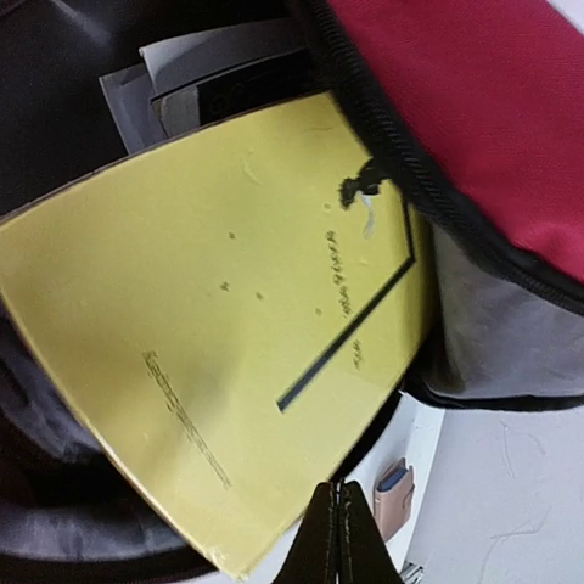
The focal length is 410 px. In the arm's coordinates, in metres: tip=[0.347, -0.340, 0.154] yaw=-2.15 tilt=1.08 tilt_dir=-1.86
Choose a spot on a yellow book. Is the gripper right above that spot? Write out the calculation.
Yellow book: at (232, 330)
Going straight down, the gripper lands at: (212, 441)
Gap right in the image ~ 0.012 m
Gap up in the image ~ 0.033 m
Image right, in the arm's axes = (cos(yaw), sin(yaw)) = (cos(-2.15), sin(-2.15)) = (-0.547, -0.837)
Image up, in the arm's axes = (-sin(yaw), cos(yaw)) = (0.837, -0.547)
Move = gap right * image right + gap up * image up = 0.012 * (-0.547, -0.837) + 0.033 * (0.837, -0.547) = (0.021, -0.028) m
New position = tip + move = (0.347, -0.340) + (0.021, -0.028) = (0.368, -0.368) m
Length of the move = sqrt(0.021**2 + (-0.028)**2) = 0.035 m
Lined up (within 0.02 m)? 0.035 >= 0.02, so no
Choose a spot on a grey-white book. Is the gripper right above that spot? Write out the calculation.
Grey-white book: at (208, 73)
Going straight down, the gripper lands at: (212, 441)
Gap right in the image ~ 0.035 m
Gap up in the image ~ 0.121 m
Image right, in the arm's axes = (cos(yaw), sin(yaw)) = (cos(-2.15), sin(-2.15)) = (-0.547, -0.837)
Image up, in the arm's axes = (-sin(yaw), cos(yaw)) = (0.837, -0.547)
Move = gap right * image right + gap up * image up = 0.035 * (-0.547, -0.837) + 0.121 * (0.837, -0.547) = (0.082, -0.095) m
New position = tip + move = (0.347, -0.340) + (0.082, -0.095) = (0.429, -0.435) m
Length of the move = sqrt(0.082**2 + (-0.095)**2) = 0.125 m
Lined up (within 0.02 m)? 0.125 >= 0.02, so no
